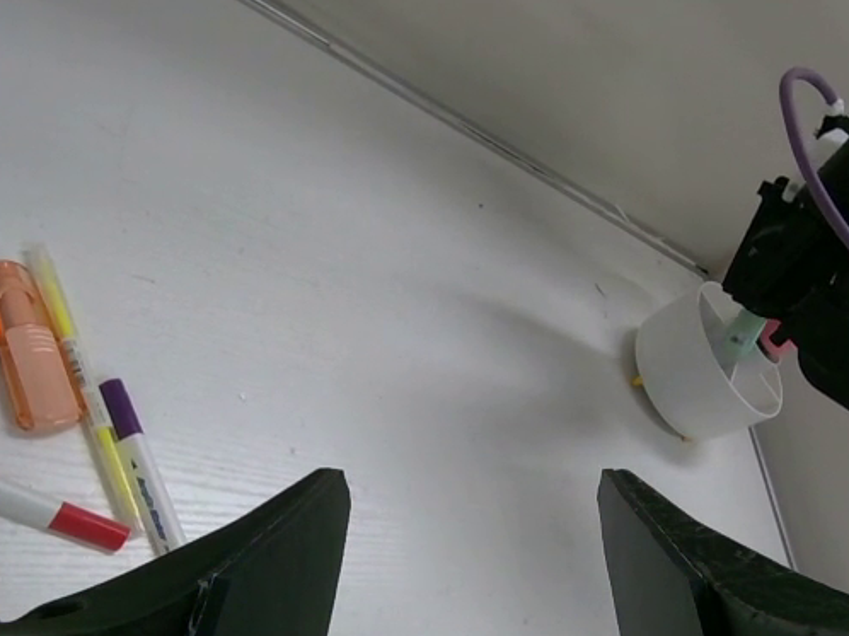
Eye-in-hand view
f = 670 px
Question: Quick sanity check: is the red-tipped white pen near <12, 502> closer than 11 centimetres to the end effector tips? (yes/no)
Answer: No

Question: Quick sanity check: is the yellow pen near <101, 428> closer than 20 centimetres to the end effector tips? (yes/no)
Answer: No

